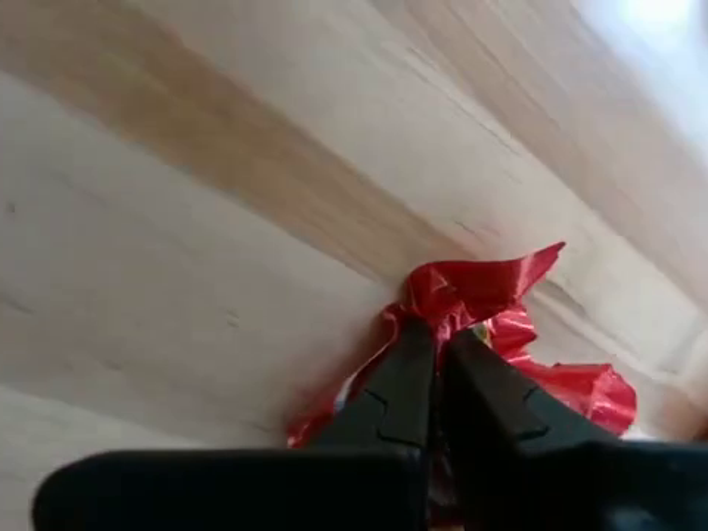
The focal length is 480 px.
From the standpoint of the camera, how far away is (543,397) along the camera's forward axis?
70 mm

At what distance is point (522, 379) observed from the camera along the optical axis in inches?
3.01

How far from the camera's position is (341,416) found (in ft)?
0.215

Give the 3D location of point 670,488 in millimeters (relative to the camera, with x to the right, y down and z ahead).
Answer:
(23, 16, 33)

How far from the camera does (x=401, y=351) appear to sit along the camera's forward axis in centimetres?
8.9

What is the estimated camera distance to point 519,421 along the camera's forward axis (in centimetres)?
6.3

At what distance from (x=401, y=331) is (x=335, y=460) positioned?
0.071 m

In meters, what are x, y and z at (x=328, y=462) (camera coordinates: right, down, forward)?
(-0.002, 0.014, 0.034)

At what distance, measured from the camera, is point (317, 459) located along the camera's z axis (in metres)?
0.034

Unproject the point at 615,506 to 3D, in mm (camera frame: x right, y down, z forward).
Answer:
(20, 19, 36)

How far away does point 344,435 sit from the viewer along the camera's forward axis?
6.1cm

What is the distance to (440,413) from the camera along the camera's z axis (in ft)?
0.292

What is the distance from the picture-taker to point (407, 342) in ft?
0.312
